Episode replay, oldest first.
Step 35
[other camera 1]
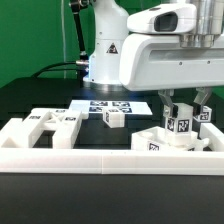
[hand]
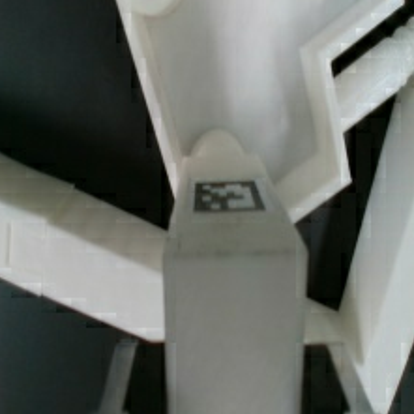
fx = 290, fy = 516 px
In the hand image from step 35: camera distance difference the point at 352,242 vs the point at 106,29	2.2 cm
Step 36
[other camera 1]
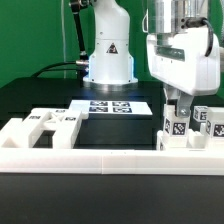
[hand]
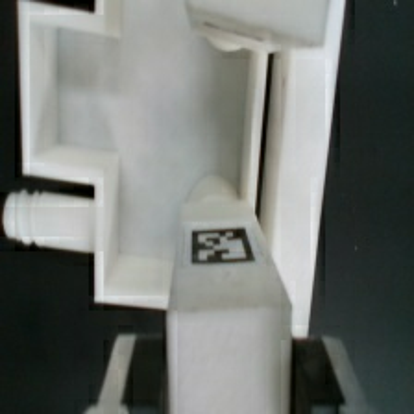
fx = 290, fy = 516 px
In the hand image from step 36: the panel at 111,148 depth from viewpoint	15.2 cm
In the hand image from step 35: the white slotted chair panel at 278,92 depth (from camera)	14.7 cm
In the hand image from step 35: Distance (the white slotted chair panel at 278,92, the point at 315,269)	6.1 cm
